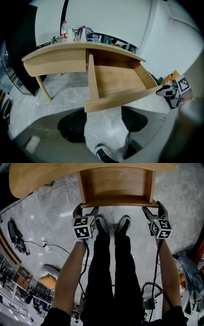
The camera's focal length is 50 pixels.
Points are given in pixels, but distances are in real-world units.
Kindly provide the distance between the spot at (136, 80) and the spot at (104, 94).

22.4 centimeters

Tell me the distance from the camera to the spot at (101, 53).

27.0 centimeters

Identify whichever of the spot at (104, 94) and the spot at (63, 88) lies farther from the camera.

the spot at (63, 88)

